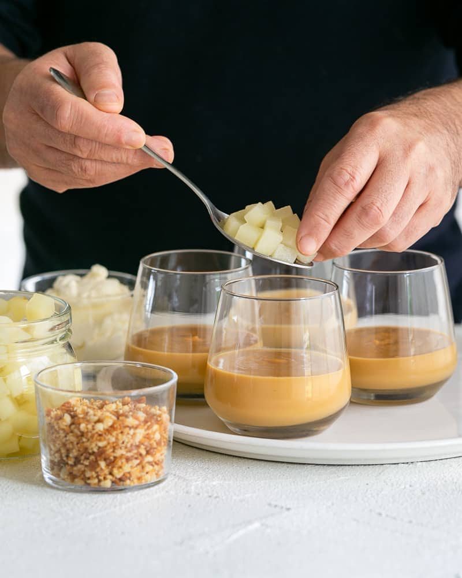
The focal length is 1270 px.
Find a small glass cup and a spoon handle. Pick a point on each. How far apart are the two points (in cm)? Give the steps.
Small glass cup: pixel (278, 357), depth ≈ 72.6 cm
Spoon handle: pixel (145, 148), depth ≈ 77.4 cm
Gap across the image ≈ 14.8 cm
Depth gap = 77.4 − 72.6 = 4.8 cm
Total distance = √(gap across the image² + depth gap²) = √(14.8² + 4.8²) = 15.6 cm
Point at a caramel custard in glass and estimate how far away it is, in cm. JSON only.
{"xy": [276, 386], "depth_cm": 71.8}
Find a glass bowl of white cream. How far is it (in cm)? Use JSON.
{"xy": [92, 307], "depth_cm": 90.0}
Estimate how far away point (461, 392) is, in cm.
82.8
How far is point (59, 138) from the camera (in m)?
0.80
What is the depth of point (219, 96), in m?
1.04
